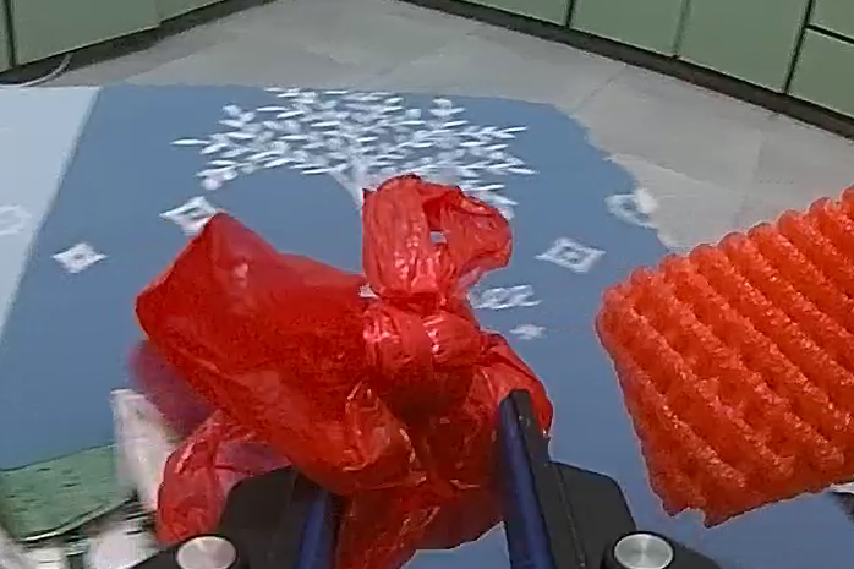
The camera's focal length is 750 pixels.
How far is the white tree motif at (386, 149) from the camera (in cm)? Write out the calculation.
True size ~ 19.0 cm
Opposite edges: (207, 136), (518, 159)
Size in pixels = sqrt((518 - 207)**2 + (159 - 136)**2) = 312 px
Depth = focal length * true size / size in pixels = 750 * 19.0 / 312 = 45.7 cm
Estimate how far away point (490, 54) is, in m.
2.18
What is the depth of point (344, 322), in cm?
10.9
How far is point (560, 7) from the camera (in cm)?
229.8
